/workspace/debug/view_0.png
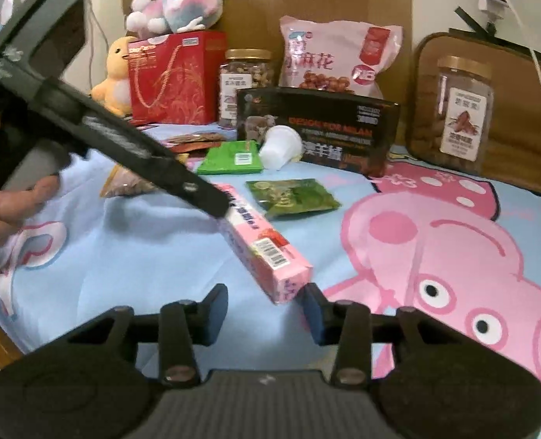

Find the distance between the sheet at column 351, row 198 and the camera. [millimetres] 263 millimetres
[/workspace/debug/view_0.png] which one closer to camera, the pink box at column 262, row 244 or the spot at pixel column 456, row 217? the pink box at column 262, row 244
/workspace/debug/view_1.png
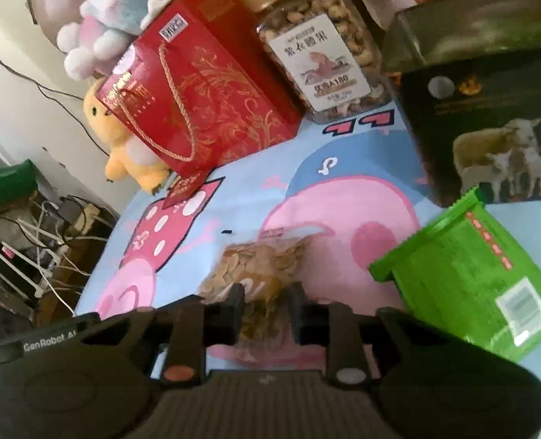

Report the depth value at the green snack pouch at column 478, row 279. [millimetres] 92 millimetres
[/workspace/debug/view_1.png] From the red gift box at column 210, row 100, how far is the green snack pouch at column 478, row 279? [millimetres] 287 millimetres
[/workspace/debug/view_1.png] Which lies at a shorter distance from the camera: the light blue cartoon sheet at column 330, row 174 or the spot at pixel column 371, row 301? the spot at pixel column 371, row 301
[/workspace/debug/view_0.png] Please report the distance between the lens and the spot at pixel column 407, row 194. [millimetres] 272 millimetres
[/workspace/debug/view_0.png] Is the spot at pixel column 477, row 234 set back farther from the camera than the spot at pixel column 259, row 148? no
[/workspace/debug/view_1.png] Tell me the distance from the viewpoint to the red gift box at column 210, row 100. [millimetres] 287 millimetres
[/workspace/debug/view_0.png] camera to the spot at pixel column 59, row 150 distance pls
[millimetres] 126 millimetres
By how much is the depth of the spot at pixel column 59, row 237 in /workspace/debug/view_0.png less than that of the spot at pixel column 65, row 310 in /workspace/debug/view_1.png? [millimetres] 313 millimetres
